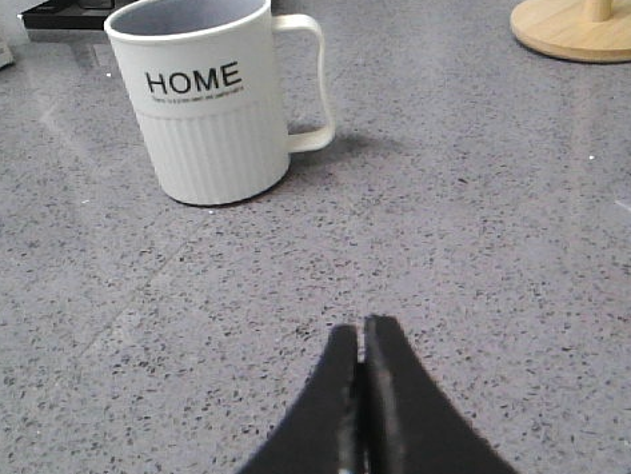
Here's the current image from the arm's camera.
How do pixel 83,158 and pixel 519,265 compare, which is closer to the camera?
Pixel 519,265, it seems.
Tell me how far into the scene pixel 539,365 sits, measured from the camera. [centimeters]
Close to 23.7 cm.
Can you tell how far pixel 612,359 is from the camera? [centimeters]
It's 23.4 cm away.
Identify whichever of pixel 432,373 and pixel 554,120 lies farther from the camera.
Pixel 554,120.
